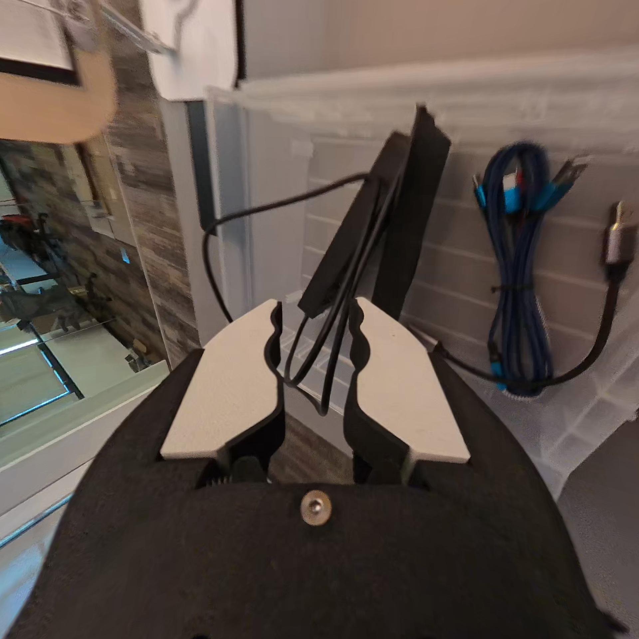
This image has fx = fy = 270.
[INFO] depth order the spot at (161, 350) vs the spot at (474, 43) - farther: spot at (161, 350)
[INFO] the spot at (474, 43) distance from the spot at (173, 320) (cm): 282
[INFO] distance camera to the spot at (173, 320) (cm): 256
[INFO] the spot at (154, 369) to the spot at (161, 350) dist (cm): 22
[INFO] the spot at (636, 406) camera range (cm): 15
[INFO] range the spot at (200, 231) to the spot at (636, 406) (cm): 49
[INFO] camera depth of the spot at (20, 411) (cm): 302
